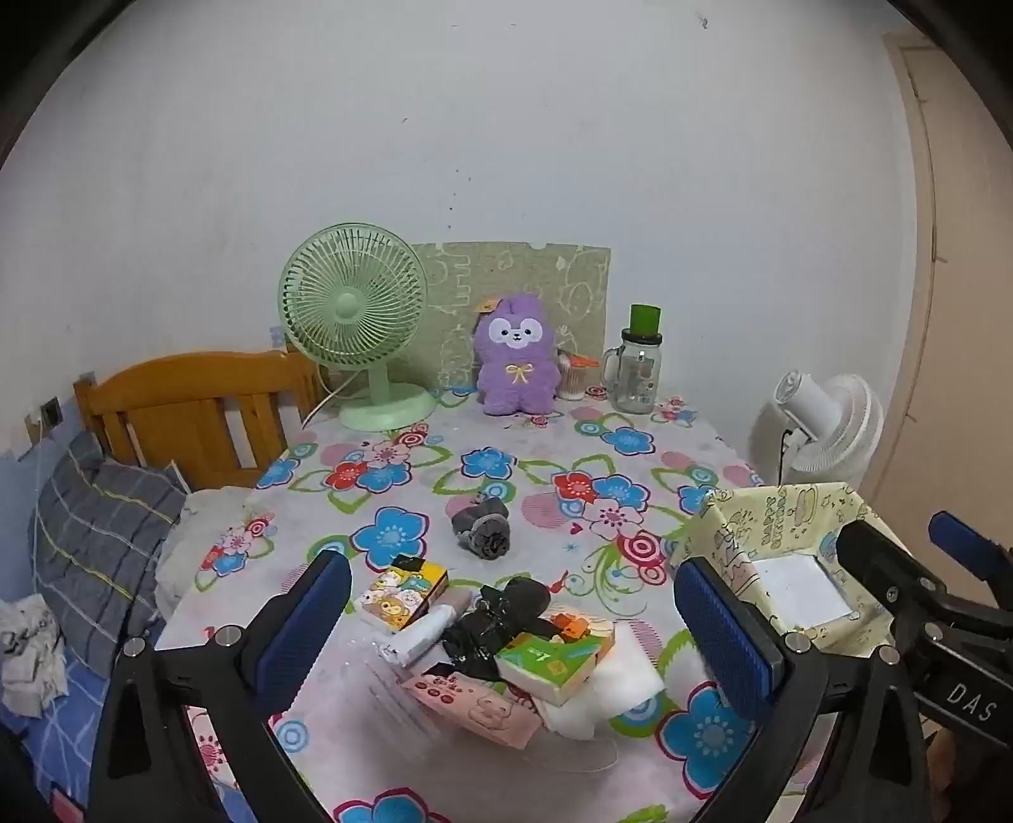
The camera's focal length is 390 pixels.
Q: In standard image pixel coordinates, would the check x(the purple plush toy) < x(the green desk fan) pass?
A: no
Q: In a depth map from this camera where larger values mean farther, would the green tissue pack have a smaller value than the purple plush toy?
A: yes
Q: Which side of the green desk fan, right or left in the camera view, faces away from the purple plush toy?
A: left
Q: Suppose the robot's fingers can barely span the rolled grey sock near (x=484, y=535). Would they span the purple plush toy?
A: no
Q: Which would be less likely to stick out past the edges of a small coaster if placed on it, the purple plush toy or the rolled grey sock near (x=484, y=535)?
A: the rolled grey sock
